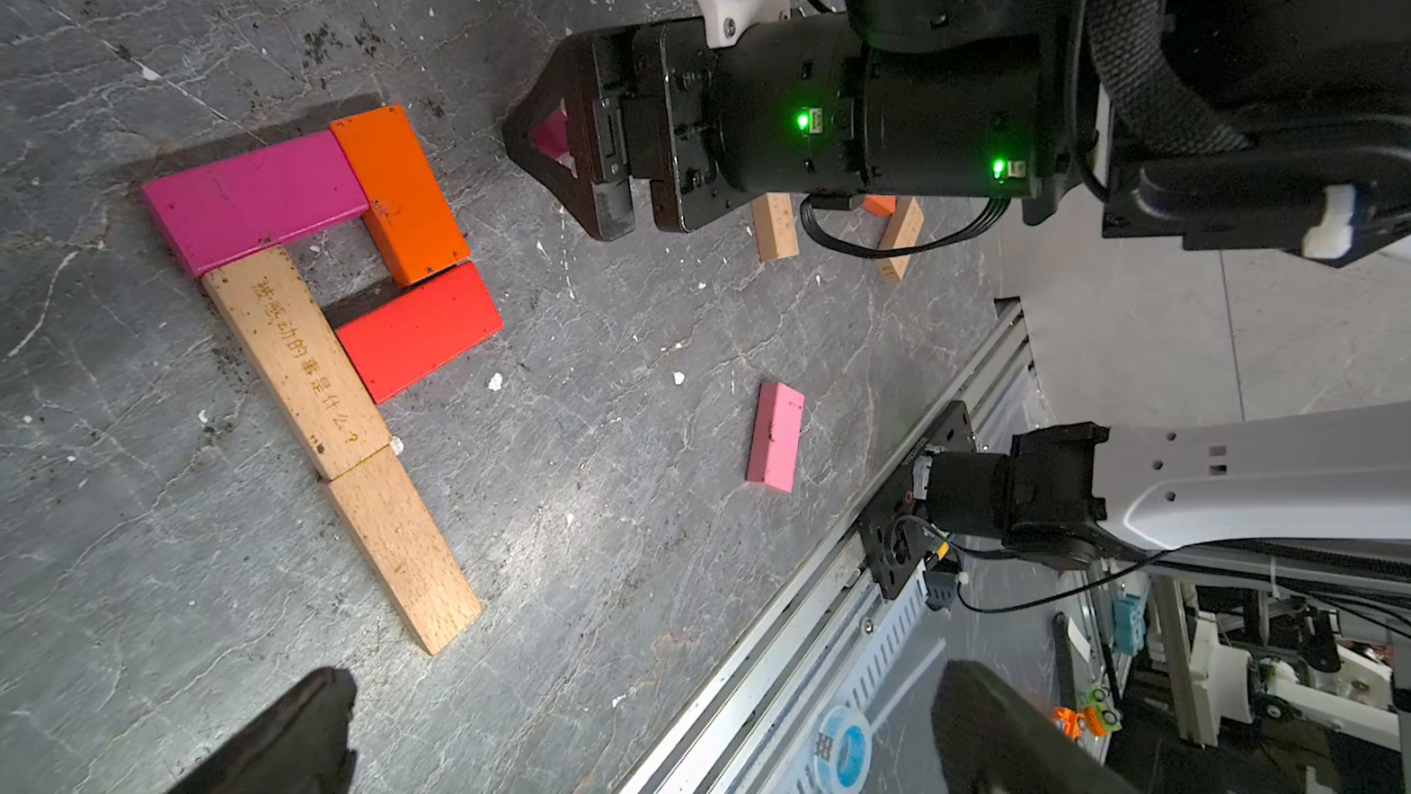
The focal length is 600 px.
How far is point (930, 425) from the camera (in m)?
0.54
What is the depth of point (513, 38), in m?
0.29
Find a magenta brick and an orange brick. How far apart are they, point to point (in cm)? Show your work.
Magenta brick: at (239, 205), depth ≈ 19.8 cm
Orange brick: at (412, 224), depth ≈ 23.5 cm
Offset across the image ≈ 4.3 cm
Depth offset = 23.5 − 19.8 = 3.7 cm
Distance = √(offset across the image² + depth offset²) = √(4.3² + 3.7²) = 5.7 cm
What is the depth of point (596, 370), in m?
0.31
